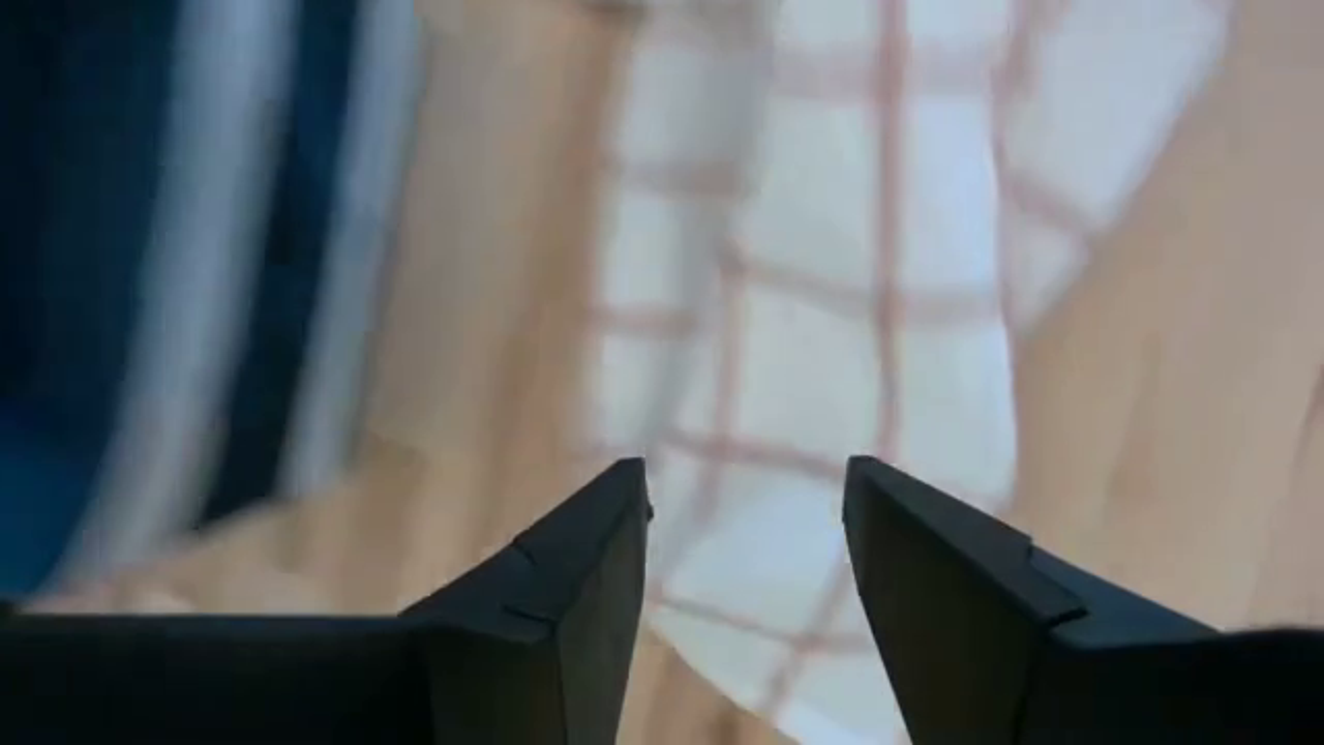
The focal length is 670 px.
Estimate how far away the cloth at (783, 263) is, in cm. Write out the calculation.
Actual size ~ 16.8 cm
Edge pixels: (610, 183), (1013, 371)
Size in the image = sqrt((1013 - 610)**2 + (371 - 183)**2) = 445 px
Depth = focal length * actual size / size in the image = 670 * 16.8 / 445 = 25.3 cm
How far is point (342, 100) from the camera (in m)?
0.264
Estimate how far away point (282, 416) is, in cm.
27.0
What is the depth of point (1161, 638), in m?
0.055
